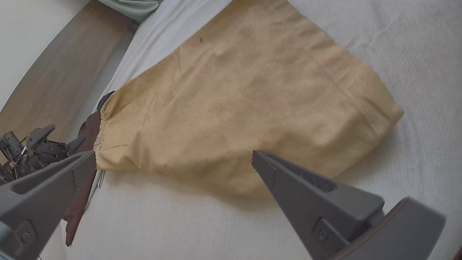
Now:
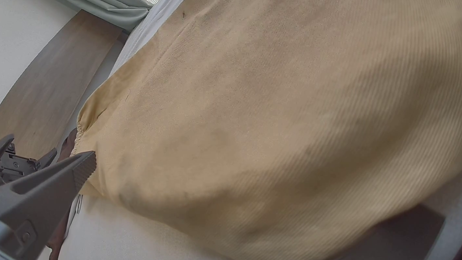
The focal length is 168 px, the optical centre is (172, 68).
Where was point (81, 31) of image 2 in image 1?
[93, 20]
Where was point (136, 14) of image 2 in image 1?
[146, 7]
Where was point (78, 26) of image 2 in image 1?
[90, 15]
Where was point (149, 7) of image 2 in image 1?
[160, 1]
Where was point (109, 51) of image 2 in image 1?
[119, 41]
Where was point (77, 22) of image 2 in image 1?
[89, 10]
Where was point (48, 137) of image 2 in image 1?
[61, 120]
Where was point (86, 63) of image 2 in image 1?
[97, 52]
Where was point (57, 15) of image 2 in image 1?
[69, 3]
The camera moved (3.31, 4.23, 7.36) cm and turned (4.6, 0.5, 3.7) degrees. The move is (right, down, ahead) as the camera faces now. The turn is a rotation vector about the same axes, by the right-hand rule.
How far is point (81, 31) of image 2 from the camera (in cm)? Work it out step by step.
Match in image 1: (93, 20)
Lens distortion: too large to triangulate
Depth: about 115.6 cm
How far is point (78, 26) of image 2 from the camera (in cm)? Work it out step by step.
Match in image 1: (90, 15)
Lens distortion: too large to triangulate
Depth: about 116.0 cm
